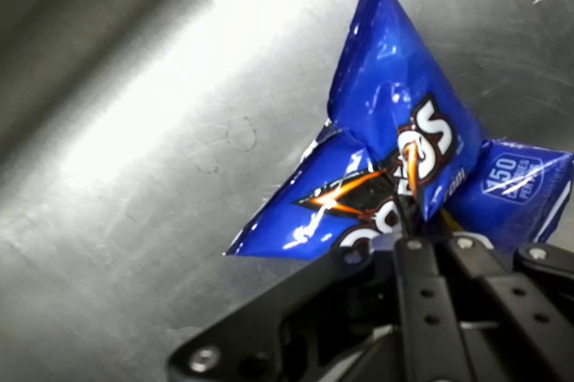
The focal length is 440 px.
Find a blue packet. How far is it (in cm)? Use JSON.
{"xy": [396, 107], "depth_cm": 14.6}
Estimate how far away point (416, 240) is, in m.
0.12
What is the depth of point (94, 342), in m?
0.25
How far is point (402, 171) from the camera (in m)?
0.15
